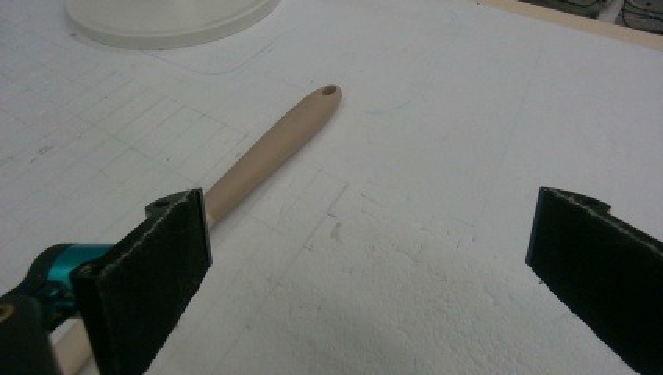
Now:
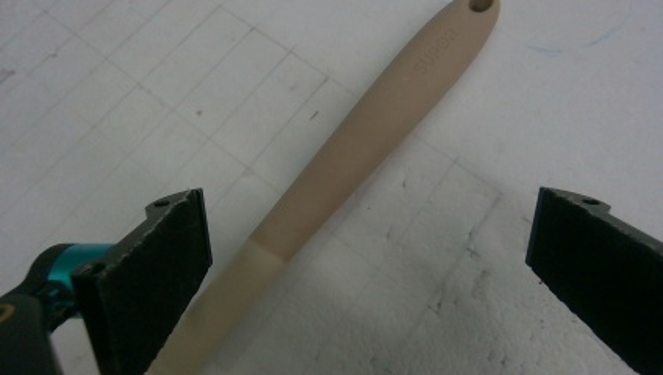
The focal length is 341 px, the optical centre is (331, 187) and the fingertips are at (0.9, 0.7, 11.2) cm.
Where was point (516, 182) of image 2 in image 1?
[357, 177]
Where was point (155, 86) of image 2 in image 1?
[141, 147]
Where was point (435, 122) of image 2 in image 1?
[308, 152]
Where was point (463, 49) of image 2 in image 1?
[318, 111]
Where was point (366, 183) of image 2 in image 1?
[267, 185]
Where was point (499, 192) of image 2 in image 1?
[346, 183]
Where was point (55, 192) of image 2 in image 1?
[69, 209]
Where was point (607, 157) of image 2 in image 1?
[409, 161]
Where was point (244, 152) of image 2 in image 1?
[194, 176]
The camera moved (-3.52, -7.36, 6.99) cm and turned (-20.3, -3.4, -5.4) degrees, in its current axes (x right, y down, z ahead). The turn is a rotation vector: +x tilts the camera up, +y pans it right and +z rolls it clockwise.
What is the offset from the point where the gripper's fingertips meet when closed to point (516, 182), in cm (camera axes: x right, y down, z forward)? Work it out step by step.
Match in image 1: (357, 177)
Lens distortion: small
With the camera's turn undone = (357, 177) rotated by (20.3, 3.4, 5.4) degrees = (387, 53)
Shift in x = 387 - 516 = -129 px
Pixels from centre = 387 - 331 = 56 px
Depth = (focal length * move right - pixels from centre * move ahead) / shift = (341 * (-3.52) - 56 * 6.99) / (-129) = (-1200.32 - 391.44) / (-129) = -1591.76 / (-129) = 12.3 cm
Right of the camera = (x - centre x) * depth / focal length = (516 - 331) * 12.3 / 341 = 6.7 cm
Down from the camera = (y - centre y) * depth / focal length = (182 - 187) * 12.3 / 341 = -0.2 cm
Offset = (right, down, depth) - fingertips = (6.7, -0.2, 12.3) - (0.9, 0.7, 11.2) = (5.8, -0.9, 1.1) cm
Between the fingers? no
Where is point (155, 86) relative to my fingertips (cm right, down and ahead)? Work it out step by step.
Match in image 1: (141, 147)
Lens distortion: small
With the camera's turn undone = (141, 147) rotated by (20.3, 3.4, 5.4) degrees = (157, -2)
Shift in y = -2 - 86 = -88 px
Pixels from centre = -2 - 187 = -189 px
Depth = (focal length * move down - pixels from centre * move ahead) / shift = (341 * (-7.36) - (-189) * 6.99) / (-88) = (-2509.76 - (-1321.11)) / (-88) = -1188.65 / (-88) = 13.5 cm
Right of the camera = (x - centre x) * depth / focal length = (155 - 331) * 13.5 / 341 = -7.0 cm
Down from the camera = (y - centre y) * depth / focal length = (86 - 187) * 13.5 / 341 = -4.0 cm
Offset = (right, down, depth) - fingertips = (-7.0, -4.0, 13.5) - (0.9, 0.7, 11.2) = (-7.9, -4.7, 2.3) cm
Between the fingers? no
